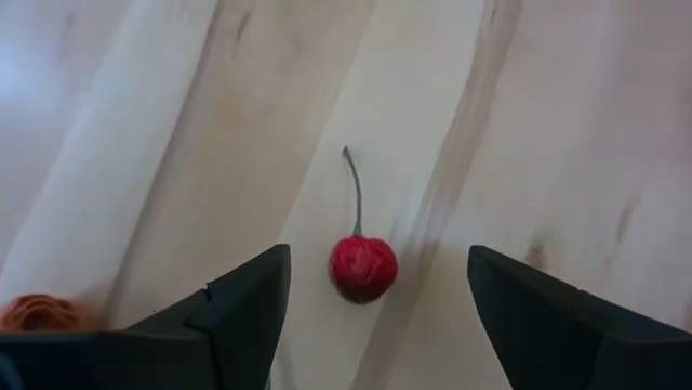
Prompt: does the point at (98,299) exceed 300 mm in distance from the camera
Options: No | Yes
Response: No

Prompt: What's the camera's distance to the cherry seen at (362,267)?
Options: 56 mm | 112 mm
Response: 112 mm

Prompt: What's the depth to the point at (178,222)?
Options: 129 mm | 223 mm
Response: 129 mm

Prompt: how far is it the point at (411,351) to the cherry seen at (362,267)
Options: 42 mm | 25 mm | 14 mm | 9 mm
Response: 42 mm

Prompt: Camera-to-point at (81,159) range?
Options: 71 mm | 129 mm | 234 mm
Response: 129 mm

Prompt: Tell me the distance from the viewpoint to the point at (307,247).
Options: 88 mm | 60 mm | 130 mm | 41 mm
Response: 130 mm

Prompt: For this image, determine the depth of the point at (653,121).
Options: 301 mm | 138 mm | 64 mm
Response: 138 mm

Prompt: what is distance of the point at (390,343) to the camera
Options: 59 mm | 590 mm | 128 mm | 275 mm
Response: 128 mm

